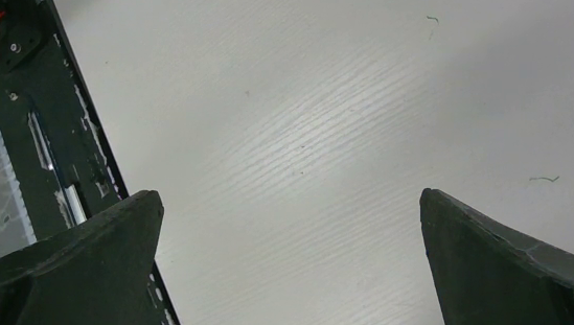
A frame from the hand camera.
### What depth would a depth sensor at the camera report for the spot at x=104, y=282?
4.2 inches

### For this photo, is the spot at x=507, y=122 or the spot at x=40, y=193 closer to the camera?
The spot at x=507, y=122

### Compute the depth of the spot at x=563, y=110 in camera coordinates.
11.4 inches

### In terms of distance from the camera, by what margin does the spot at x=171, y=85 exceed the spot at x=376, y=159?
3.1 inches

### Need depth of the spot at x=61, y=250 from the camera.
3.7 inches

